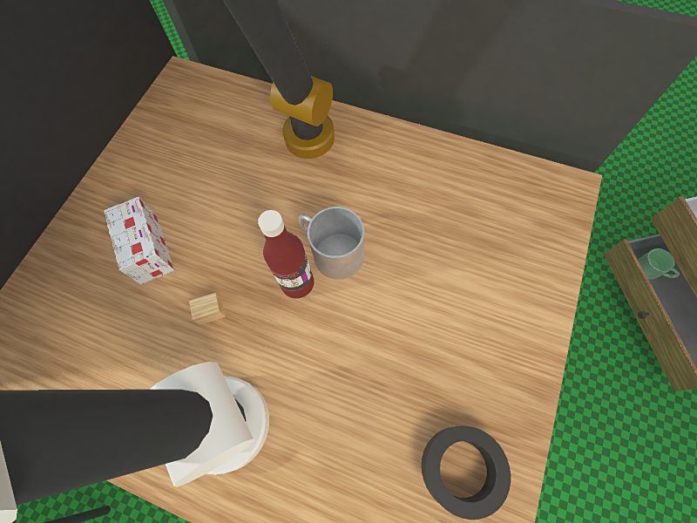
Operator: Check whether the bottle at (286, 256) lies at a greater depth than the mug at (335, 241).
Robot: No
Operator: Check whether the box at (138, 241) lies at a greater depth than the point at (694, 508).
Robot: No
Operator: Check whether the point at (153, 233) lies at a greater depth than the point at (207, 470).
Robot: Yes
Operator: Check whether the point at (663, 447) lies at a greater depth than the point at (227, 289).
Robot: Yes
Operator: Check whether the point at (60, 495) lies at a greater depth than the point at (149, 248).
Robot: Yes
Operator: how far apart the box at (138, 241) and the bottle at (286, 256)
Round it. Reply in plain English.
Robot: Somewhere around 29 cm.
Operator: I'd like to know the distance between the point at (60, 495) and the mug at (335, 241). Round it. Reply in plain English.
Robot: Around 149 cm, point to point.
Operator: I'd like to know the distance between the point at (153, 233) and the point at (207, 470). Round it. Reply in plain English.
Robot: Roughly 40 cm in a straight line.
